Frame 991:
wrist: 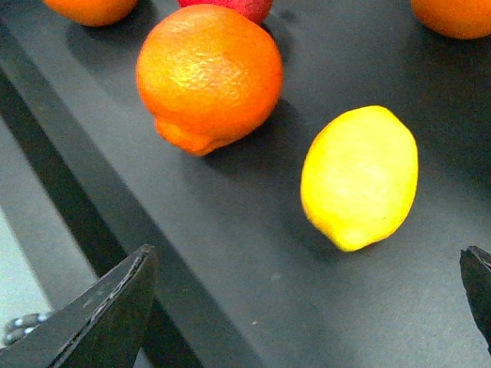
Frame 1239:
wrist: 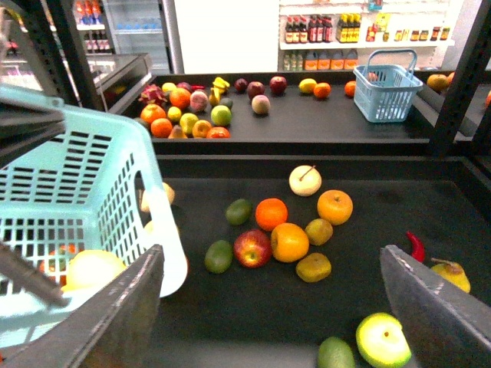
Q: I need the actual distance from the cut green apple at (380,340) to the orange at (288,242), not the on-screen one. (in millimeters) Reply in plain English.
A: Somewhere around 253 mm.
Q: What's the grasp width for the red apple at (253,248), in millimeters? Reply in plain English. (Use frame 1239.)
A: About 82 mm across.
